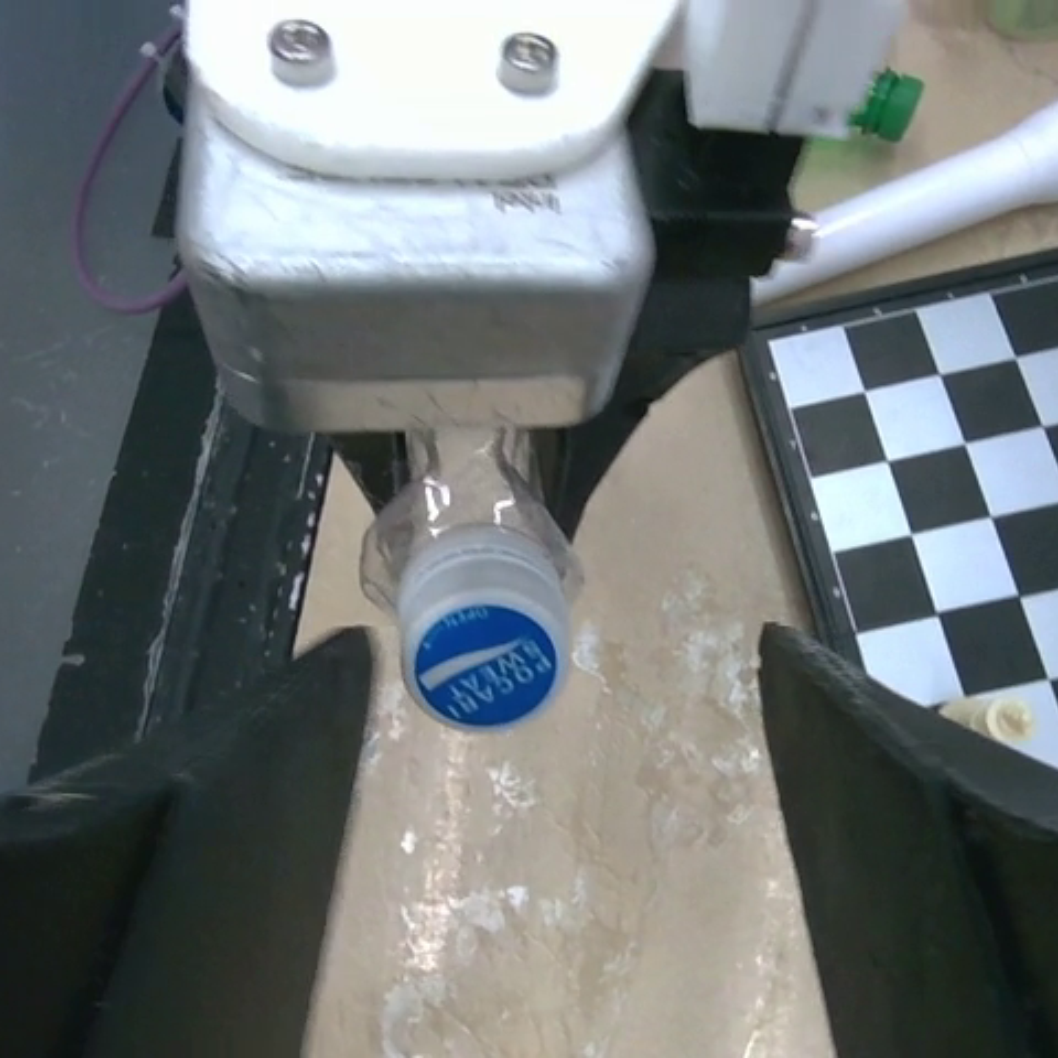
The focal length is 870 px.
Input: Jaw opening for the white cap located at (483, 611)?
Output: The width across the white cap located at (483, 611) works out to 2.9 cm.
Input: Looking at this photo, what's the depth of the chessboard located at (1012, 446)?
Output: As far as I can tell, the chessboard located at (1012, 446) is 38.5 cm from the camera.
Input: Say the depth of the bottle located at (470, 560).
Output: Looking through the camera, the bottle located at (470, 560) is about 15.4 cm away.
